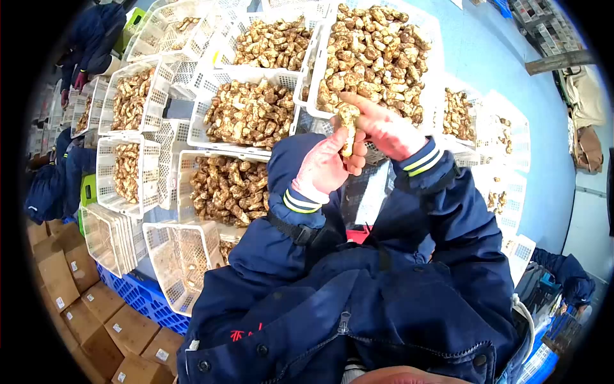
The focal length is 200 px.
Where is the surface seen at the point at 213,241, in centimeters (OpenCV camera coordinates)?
(-42.5, 19.4, 67.4)

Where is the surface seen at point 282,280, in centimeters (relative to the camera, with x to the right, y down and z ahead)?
(-6.5, 14.7, 30.1)

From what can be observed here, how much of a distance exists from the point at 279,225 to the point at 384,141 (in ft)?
0.688

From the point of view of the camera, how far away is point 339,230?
1.541 ft

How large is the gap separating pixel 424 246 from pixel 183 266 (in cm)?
98.1

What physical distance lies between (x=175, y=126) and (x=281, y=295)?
33.13 inches

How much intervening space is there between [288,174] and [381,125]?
212 mm

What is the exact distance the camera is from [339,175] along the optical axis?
0.331 m

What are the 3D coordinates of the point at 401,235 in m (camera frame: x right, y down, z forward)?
(0.221, 0.120, 0.507)

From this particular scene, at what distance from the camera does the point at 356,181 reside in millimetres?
914

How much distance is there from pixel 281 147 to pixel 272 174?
63 millimetres

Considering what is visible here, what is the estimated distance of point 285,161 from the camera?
1.318 ft

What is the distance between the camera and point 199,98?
669mm

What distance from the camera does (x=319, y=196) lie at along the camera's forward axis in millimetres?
318

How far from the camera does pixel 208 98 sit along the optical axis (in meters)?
0.732

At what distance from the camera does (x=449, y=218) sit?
27.0 cm

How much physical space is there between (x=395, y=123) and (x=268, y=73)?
655 mm

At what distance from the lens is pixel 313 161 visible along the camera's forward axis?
288 mm

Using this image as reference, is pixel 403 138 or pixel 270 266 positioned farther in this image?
pixel 270 266
